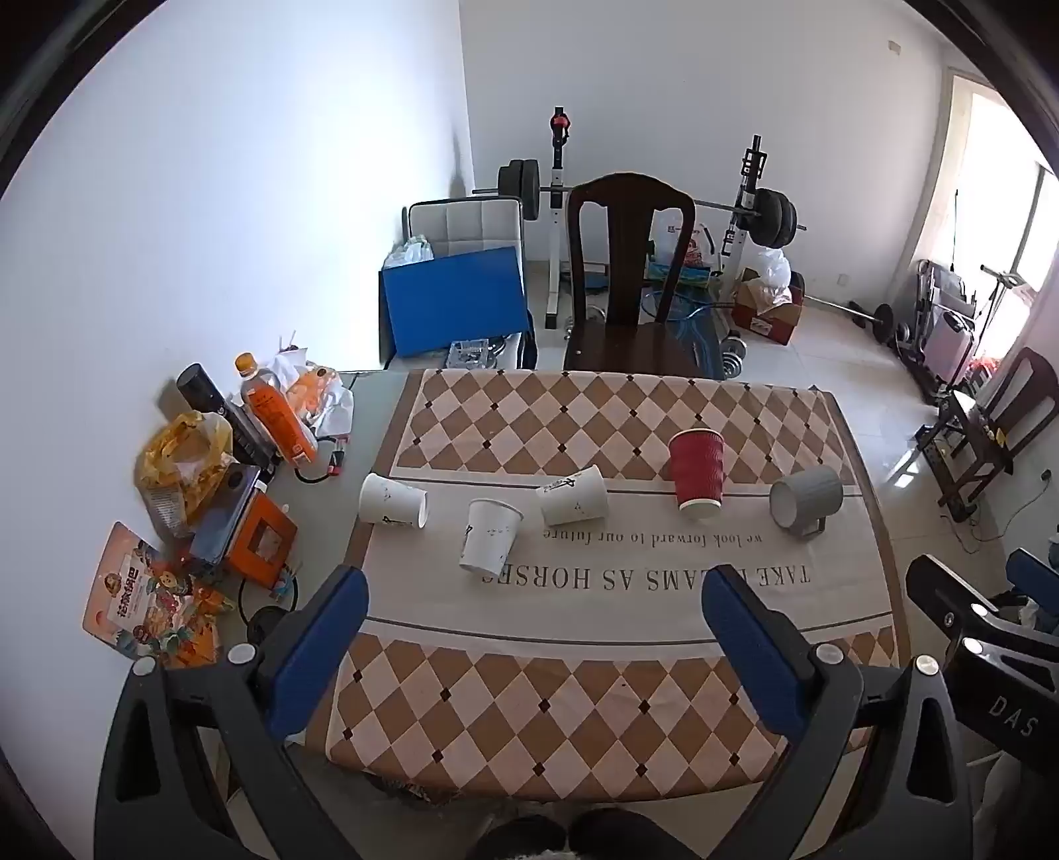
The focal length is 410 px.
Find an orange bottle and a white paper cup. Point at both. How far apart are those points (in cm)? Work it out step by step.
Orange bottle: at (263, 395), depth ≈ 51.2 cm
White paper cup: at (490, 532), depth ≈ 50.9 cm
Gap across the image ≈ 39.9 cm
Depth gap = 51.2 - 50.9 = 0.3 cm
Straight-line distance = sqrt(gap across the image^2 + depth gap^2) = sqrt(39.9^2 + 0.3^2) = 39.9 cm
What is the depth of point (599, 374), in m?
0.766
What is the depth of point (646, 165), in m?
1.786
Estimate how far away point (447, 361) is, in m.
1.224
